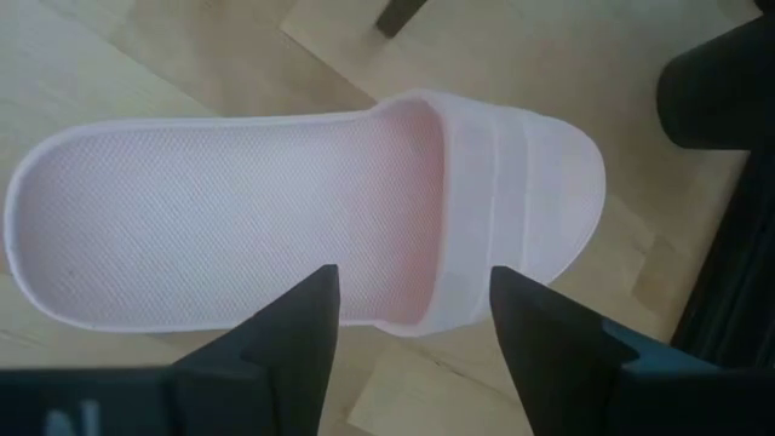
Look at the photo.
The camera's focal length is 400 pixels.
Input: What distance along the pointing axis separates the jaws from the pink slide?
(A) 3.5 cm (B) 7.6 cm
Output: (A) 3.5 cm
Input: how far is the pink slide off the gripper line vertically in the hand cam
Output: 0.7 cm up
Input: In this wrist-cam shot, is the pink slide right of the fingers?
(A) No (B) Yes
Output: (A) No
